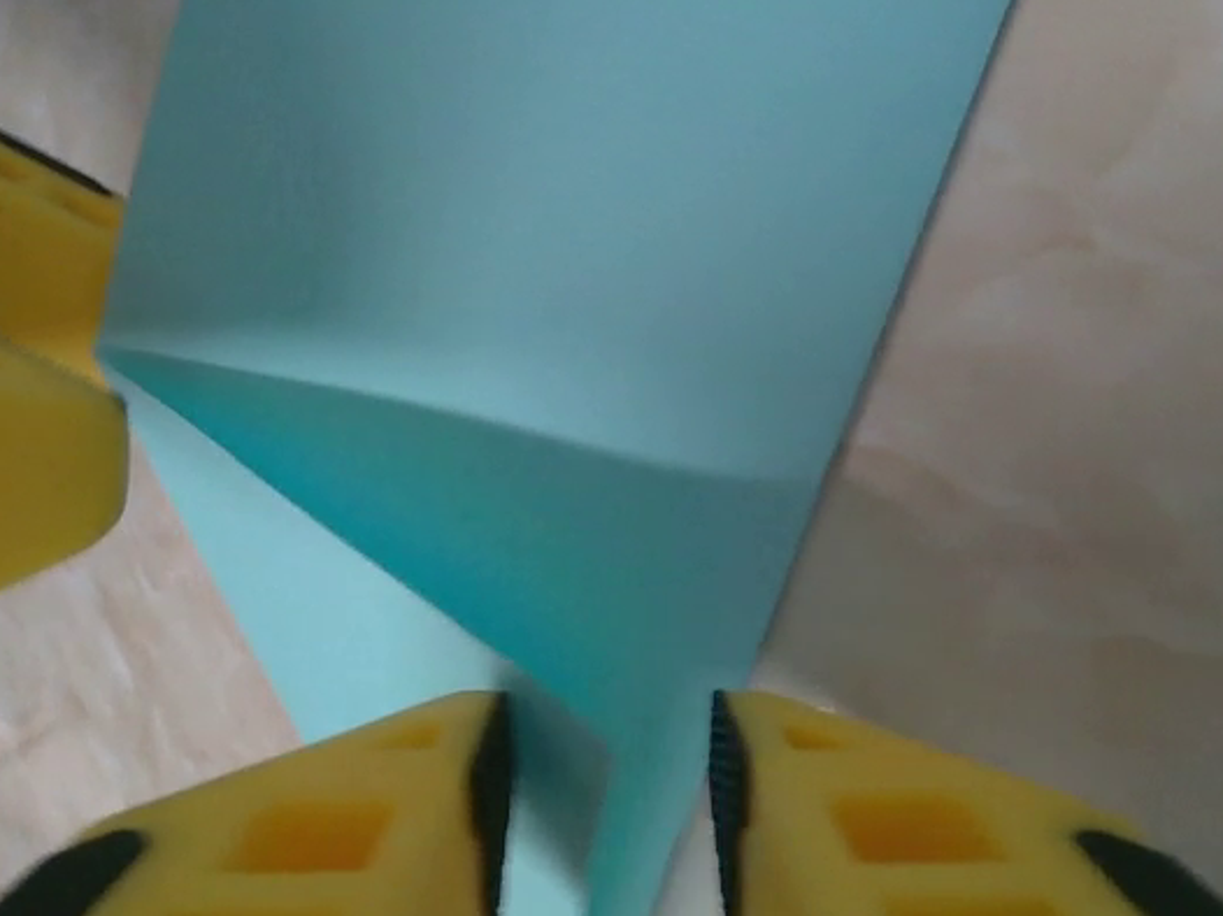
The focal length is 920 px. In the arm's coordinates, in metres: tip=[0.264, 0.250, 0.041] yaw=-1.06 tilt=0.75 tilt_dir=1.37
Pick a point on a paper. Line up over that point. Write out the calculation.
Paper: at (563, 173)
Where the gripper would land: (744, 668)
Error right in the image ~ -0.023 m
Error up in the image ~ 0.066 m
Image right, in the arm's axes = (cos(yaw), sin(yaw)) = (cos(-1.06), sin(-1.06)) = (0.489, -0.872)
Image up, in the arm's axes = (-sin(yaw), cos(yaw)) = (0.872, 0.489)
Move = error right * image right + error up * image up = -0.023 * (0.489, -0.872) + 0.066 * (0.872, 0.489) = (0.046, 0.052) m
Goal = tip + move = (0.264, 0.250) + (0.046, 0.052) = (0.310, 0.302) m
Distance to move = sqrt(0.046**2 + 0.052**2) = 0.069 m
Already lined up (within 0.02 m)? 0.069 >= 0.02, so no
